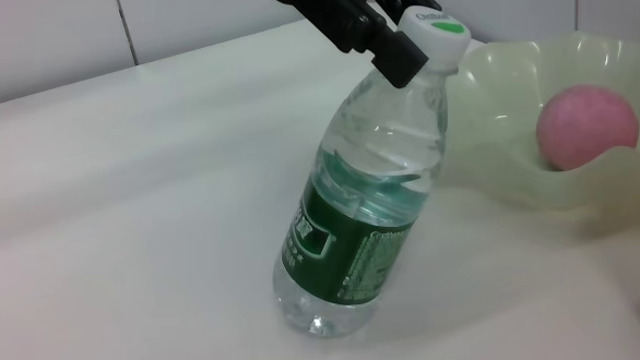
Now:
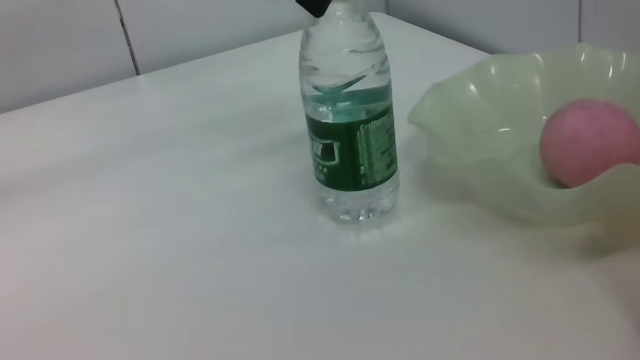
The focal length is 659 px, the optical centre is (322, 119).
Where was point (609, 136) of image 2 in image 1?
[605, 121]
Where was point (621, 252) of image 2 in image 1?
[617, 234]
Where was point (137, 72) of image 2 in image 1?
[134, 61]
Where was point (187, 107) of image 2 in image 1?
[187, 97]
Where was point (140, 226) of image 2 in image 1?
[143, 213]
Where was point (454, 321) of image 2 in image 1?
[454, 301]
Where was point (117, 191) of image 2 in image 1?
[119, 179]
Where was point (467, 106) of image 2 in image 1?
[466, 93]
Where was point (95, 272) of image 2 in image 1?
[100, 258]
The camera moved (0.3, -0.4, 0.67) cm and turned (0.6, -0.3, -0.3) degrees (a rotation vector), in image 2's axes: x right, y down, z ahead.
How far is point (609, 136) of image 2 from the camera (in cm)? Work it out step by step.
Same point in image 1: (605, 121)
Lens distortion: small
Corrected for the turn = (605, 121) rotated by (-0.6, 0.3, 0.3) degrees = (609, 129)
Shift in y = 129 - 136 = -7 px, too small to triangulate
Estimated depth ≈ 42.9 cm
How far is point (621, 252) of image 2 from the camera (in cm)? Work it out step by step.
Same point in image 1: (617, 234)
Lens distortion: small
Corrected for the turn = (617, 234) rotated by (-0.6, 0.3, 0.3) degrees = (621, 243)
Shift in y = 243 - 252 = -9 px, too small to triangulate
Estimated depth ≈ 40.5 cm
